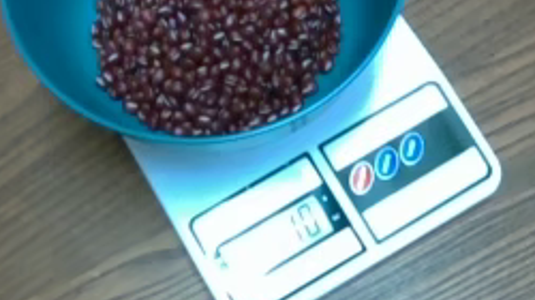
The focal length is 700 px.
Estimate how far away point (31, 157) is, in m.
0.371
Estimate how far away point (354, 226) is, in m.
0.335
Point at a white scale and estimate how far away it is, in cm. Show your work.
Pixel: (294, 206)
Endpoints: (185, 242), (452, 89)
Apparent span = √((452 - 185)² + (242 - 89)²) = 308 px
Real span ≈ 15.2 cm
Depth = focal length × real span / apparent span = 700 × 15.2 / 308 = 34.5 cm
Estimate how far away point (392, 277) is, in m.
0.343
